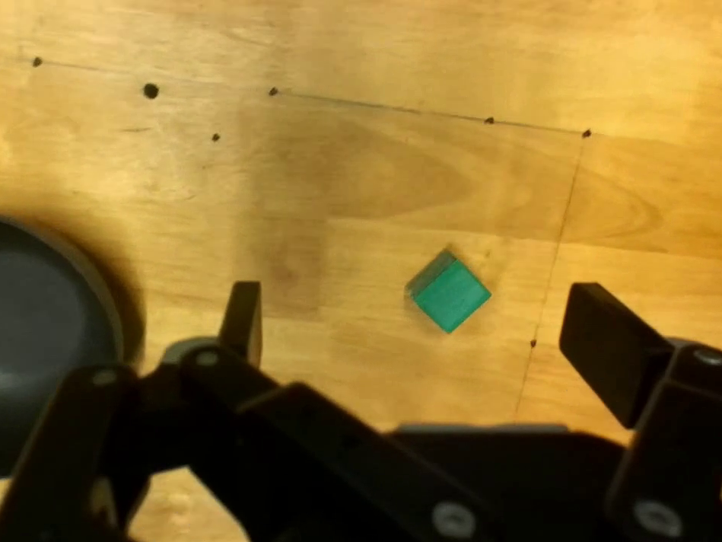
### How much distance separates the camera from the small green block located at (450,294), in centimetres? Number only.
34.8

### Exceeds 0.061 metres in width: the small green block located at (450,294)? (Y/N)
N

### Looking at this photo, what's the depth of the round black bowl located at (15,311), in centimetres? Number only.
37.7

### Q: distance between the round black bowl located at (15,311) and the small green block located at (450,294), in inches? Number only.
11.3

